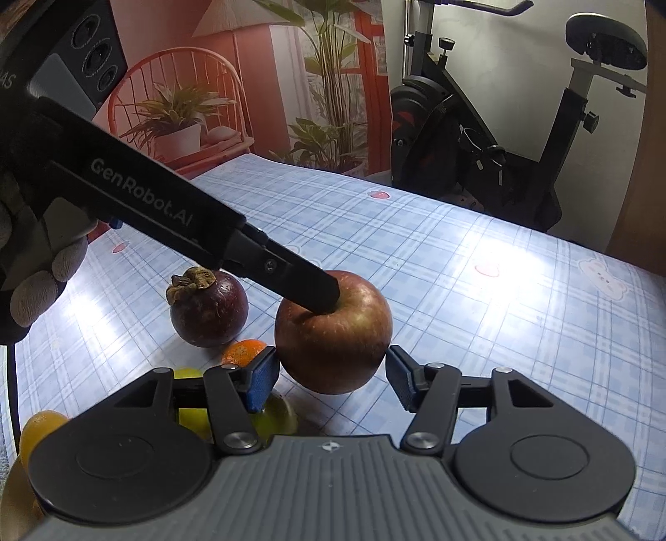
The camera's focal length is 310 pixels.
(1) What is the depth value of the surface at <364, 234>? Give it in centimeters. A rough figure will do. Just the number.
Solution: 32
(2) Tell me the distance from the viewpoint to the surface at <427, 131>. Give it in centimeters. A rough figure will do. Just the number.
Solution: 97
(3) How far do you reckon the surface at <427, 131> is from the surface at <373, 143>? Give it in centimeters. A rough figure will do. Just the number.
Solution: 20
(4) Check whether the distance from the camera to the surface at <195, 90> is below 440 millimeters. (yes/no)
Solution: No.
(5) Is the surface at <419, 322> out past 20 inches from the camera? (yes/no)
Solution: No.
